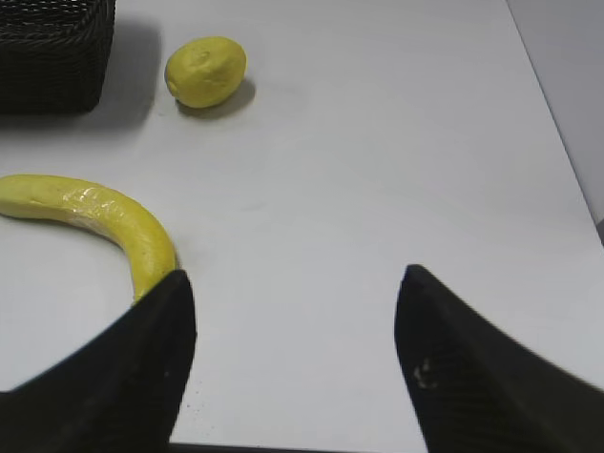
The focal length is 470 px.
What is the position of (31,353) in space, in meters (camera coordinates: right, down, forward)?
(-0.189, 0.088, 0.333)

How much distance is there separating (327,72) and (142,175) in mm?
239

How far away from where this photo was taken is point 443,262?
1.256 ft

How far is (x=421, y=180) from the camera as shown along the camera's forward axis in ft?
1.42

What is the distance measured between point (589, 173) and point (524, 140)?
6.6 cm

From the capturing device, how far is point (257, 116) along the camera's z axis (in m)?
0.48

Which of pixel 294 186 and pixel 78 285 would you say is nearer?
pixel 78 285

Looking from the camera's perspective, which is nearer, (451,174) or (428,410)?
(428,410)

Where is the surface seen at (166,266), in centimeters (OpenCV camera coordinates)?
(-9.9, 2.9, 34.3)

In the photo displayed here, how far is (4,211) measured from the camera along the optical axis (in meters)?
0.38

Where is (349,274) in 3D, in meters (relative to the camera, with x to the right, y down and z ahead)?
(0.038, 0.038, 0.374)

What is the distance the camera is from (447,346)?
93 millimetres

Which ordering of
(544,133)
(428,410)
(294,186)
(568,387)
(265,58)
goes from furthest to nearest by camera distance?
(265,58) > (544,133) > (294,186) > (428,410) > (568,387)

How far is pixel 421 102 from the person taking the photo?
1.637 feet

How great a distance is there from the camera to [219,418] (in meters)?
0.31

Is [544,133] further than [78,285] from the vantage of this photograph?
Yes

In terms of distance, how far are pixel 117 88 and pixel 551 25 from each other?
482 millimetres

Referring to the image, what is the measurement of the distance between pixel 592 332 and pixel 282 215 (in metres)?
0.25

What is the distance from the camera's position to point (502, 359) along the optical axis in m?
0.08

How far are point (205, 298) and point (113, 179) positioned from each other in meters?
0.15

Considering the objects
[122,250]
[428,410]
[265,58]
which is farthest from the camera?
[265,58]

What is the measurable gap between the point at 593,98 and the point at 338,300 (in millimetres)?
316

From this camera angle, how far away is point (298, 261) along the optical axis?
0.38 metres
